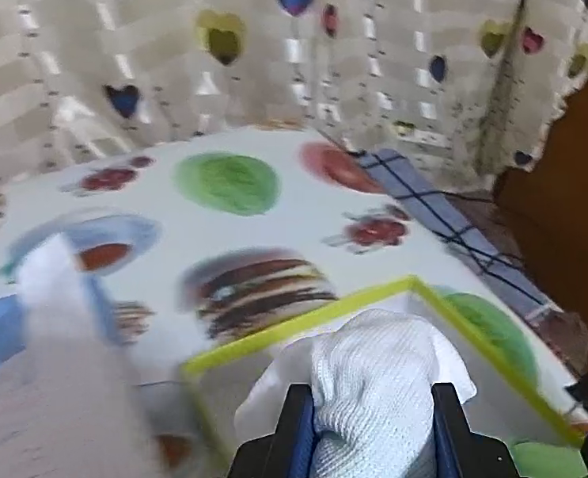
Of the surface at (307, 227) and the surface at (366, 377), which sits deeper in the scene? The surface at (307, 227)
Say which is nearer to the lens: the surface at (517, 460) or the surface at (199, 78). The surface at (517, 460)
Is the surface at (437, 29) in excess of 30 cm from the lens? Yes
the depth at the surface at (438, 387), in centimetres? 10.7 cm
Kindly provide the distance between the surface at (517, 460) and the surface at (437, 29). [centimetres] 65.5 cm
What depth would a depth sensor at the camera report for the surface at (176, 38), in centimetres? 52.7 cm
